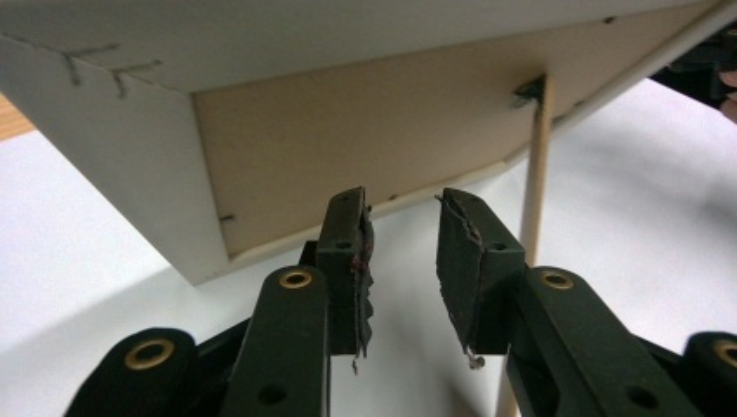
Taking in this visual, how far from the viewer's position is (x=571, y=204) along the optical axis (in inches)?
11.67

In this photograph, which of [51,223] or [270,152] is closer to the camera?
[270,152]

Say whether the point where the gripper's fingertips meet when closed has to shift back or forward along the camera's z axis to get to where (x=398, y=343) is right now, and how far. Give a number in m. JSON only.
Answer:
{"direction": "forward", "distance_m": 0.098}

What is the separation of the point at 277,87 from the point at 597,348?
8.1 cm

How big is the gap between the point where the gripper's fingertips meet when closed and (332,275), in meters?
0.039

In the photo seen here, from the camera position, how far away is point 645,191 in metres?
0.316

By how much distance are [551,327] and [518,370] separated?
0.017 m

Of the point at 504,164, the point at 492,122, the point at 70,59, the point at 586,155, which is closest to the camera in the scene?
the point at 70,59

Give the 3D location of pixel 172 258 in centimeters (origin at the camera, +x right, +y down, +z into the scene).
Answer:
(-8.3, 2.1, 15.8)

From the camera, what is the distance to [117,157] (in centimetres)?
8.1

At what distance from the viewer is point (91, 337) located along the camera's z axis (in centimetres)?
19.3

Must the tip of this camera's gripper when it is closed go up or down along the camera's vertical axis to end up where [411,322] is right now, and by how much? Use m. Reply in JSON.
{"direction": "down", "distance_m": 0.059}

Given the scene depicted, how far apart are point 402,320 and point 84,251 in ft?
0.634

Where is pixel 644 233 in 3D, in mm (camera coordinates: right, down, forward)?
(211, 19, 286)

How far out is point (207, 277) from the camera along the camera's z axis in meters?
0.211

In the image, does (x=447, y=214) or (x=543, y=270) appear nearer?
(x=543, y=270)

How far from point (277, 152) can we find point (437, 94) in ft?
0.190

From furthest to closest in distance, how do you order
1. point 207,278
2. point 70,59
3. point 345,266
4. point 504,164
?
point 504,164
point 207,278
point 345,266
point 70,59

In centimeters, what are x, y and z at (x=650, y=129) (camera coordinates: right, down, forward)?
(28.4, -8.0, 37.7)

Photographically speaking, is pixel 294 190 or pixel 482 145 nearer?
pixel 294 190

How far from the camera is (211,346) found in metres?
0.064

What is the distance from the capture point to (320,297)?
6.7 cm

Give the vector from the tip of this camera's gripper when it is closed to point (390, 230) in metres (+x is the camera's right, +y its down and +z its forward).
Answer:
(0.005, 0.007, 0.146)

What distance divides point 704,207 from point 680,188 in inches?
0.90

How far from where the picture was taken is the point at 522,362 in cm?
7.3

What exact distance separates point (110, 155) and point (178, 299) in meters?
0.155

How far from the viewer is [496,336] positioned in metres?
0.083
